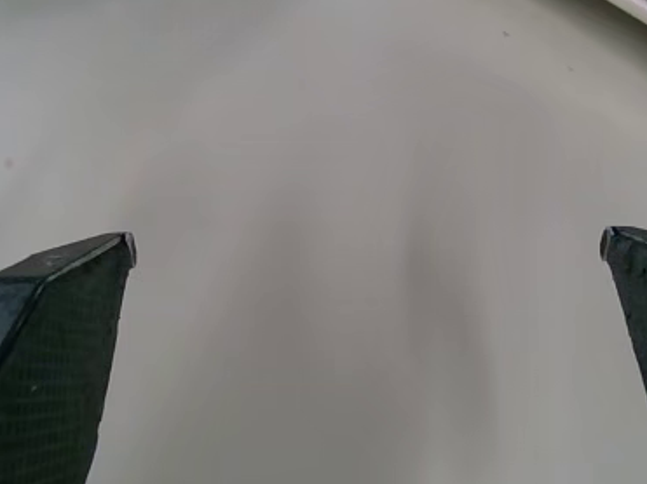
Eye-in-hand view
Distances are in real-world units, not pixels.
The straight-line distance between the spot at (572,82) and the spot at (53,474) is 26.1 cm.
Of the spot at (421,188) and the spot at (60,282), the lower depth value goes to the spot at (60,282).
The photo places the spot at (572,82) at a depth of 27.9 cm.
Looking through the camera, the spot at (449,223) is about 22.1 cm away.
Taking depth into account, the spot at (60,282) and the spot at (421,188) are 16.7 cm apart.
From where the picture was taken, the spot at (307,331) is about 19.0 cm away.
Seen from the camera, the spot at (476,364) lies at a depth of 18.4 cm.
